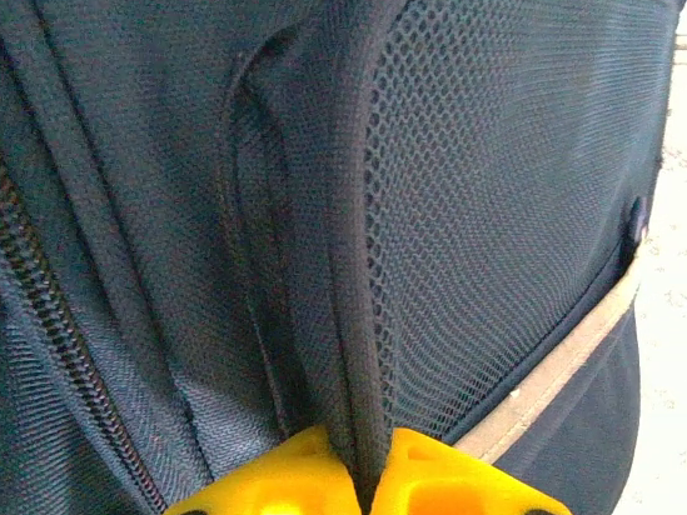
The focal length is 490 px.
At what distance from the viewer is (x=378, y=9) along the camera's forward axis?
67 mm

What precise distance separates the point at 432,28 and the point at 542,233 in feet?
0.249

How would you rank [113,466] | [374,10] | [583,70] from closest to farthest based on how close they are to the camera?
[374,10] → [113,466] → [583,70]

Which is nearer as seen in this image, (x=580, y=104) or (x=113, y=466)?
(x=113, y=466)

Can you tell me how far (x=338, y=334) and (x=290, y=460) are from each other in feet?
0.071

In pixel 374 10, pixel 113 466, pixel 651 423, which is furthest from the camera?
pixel 651 423

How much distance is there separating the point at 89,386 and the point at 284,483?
42 millimetres

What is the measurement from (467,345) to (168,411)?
6.7 centimetres

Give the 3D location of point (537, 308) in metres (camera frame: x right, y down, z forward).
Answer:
(0.057, 0.015, 0.141)

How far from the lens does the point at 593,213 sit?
163 millimetres

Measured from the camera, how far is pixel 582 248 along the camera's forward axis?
161mm

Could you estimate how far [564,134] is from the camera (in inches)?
5.15

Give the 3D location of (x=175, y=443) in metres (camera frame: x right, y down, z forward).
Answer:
(-0.034, 0.037, 0.097)

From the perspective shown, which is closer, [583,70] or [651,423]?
[583,70]

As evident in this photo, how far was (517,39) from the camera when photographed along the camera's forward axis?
0.318 feet

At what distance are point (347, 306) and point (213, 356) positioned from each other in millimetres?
36

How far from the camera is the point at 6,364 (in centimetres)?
8.8

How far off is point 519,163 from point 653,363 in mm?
561

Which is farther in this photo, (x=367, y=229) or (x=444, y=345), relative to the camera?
(x=444, y=345)

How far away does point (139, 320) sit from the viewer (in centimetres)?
9.0

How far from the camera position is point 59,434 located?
93mm

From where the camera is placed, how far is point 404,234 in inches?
3.31

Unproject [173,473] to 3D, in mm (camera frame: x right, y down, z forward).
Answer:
(-35, 44, 99)
